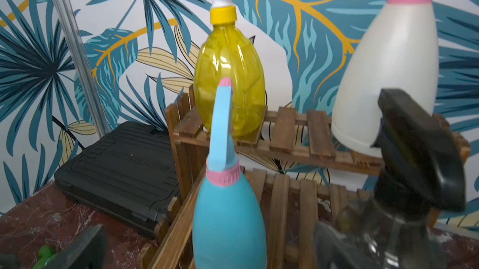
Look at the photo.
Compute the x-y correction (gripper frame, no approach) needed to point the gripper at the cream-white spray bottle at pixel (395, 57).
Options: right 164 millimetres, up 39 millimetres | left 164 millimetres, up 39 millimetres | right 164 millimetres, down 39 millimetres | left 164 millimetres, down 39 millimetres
right 164 millimetres, up 39 millimetres
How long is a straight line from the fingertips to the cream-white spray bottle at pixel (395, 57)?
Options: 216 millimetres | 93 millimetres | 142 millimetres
216 millimetres
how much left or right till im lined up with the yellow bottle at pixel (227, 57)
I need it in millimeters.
Right 19 millimetres.
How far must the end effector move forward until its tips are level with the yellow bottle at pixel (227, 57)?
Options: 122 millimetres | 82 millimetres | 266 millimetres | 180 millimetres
180 millimetres
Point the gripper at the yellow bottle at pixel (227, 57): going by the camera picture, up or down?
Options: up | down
up
